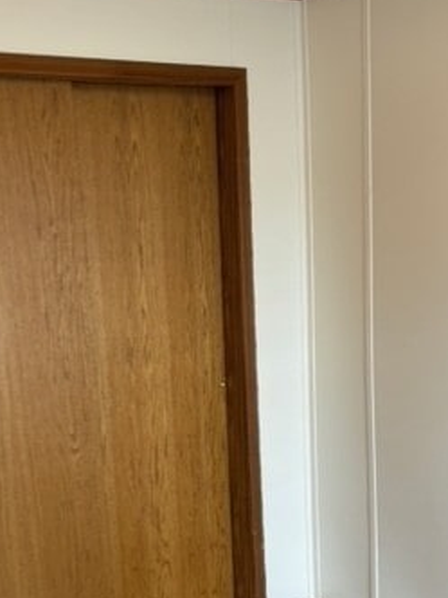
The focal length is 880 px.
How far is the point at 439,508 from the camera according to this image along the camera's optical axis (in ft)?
9.62

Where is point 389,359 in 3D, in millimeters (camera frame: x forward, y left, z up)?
(3075, -568, -210)

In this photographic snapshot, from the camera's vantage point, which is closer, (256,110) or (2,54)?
(2,54)

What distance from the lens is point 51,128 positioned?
277 centimetres

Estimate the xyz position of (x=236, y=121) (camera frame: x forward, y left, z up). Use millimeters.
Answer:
(3161, -40, 607)

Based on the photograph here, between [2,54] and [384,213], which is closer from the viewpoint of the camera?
[2,54]

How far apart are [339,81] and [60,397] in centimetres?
145

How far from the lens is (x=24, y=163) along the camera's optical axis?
271 centimetres

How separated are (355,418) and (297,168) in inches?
37.1

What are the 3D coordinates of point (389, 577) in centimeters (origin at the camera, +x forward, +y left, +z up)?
(314, -60, -100)

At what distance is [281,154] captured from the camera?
3.30 m

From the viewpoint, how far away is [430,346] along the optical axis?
9.61ft

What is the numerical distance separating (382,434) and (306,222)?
0.84 meters

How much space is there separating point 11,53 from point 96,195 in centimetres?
53

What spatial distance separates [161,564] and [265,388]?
76 cm

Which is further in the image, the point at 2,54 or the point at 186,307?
the point at 186,307

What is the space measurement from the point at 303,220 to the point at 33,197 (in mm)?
1085

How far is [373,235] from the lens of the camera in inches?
122

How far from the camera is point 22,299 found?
271 centimetres

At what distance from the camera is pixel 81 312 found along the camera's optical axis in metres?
2.85

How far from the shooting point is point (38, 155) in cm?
275
